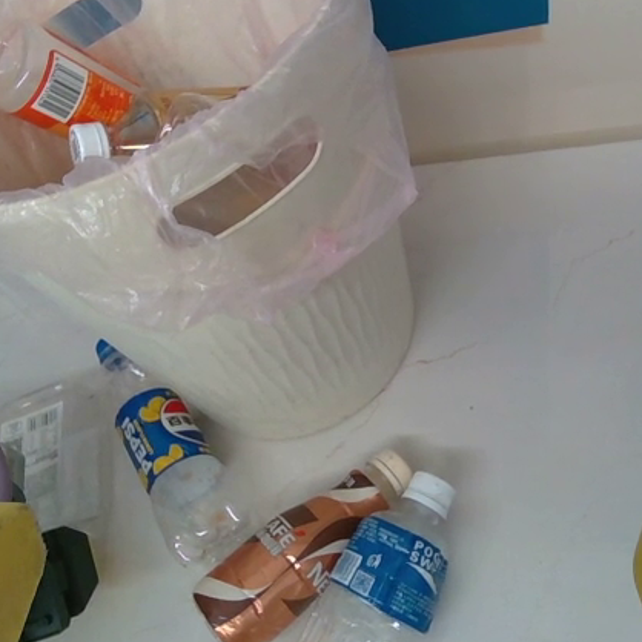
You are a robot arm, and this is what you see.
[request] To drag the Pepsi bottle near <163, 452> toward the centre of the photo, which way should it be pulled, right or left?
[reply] right
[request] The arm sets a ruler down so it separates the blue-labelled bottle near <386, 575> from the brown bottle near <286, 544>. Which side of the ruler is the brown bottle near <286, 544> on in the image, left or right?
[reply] left
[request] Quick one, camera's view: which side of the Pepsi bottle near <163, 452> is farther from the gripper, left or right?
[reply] left
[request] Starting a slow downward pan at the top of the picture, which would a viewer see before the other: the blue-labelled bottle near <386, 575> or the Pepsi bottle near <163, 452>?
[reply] the Pepsi bottle
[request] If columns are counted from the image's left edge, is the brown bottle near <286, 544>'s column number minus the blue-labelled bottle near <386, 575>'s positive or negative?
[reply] negative
